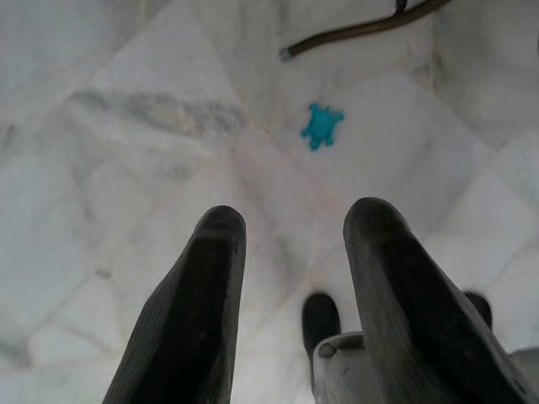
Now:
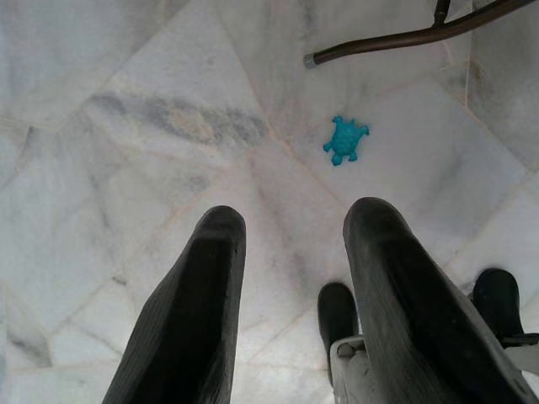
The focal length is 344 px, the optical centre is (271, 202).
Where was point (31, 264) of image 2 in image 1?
[11, 262]
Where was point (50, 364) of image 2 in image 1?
[30, 365]
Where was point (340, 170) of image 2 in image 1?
[318, 154]
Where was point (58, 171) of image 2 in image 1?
[39, 167]
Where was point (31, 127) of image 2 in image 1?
[11, 126]
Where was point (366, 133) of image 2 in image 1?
[341, 119]
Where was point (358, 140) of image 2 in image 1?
[333, 125]
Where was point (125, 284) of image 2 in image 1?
[108, 276]
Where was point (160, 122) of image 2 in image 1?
[142, 116]
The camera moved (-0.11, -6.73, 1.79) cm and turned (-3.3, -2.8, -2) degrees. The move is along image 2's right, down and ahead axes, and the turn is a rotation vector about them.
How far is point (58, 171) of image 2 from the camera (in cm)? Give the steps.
In image 1: (39, 167)
Lens distortion: small
With the camera's turn undone = (39, 167) rotated by (3.3, 2.8, 2) degrees = (63, 141)
Parallax in y = 141 - 171 = -30 px
Pixels from centre = 141 - 202 = -61 px
Depth = (focal length * move down - pixels from centre * move ahead) / parallax = (344 * (-6.73) - (-61) * 1.79) / (-30) = (-2315.12 - (-109.19)) / (-30) = -2205.93 / (-30) = 73.5 cm
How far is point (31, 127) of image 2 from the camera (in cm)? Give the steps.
In image 1: (11, 126)
Lens distortion: small
With the camera's turn undone = (11, 126) rotated by (3.3, 2.8, 2) degrees = (36, 99)
Parallax in y = 99 - 127 = -28 px
Pixels from centre = 99 - 202 = -103 px
Depth = (focal length * move down - pixels from centre * move ahead) / parallax = (344 * (-6.73) - (-103) * 1.79) / (-28) = (-2315.12 - (-184.37)) / (-28) = -2130.75 / (-28) = 76.1 cm
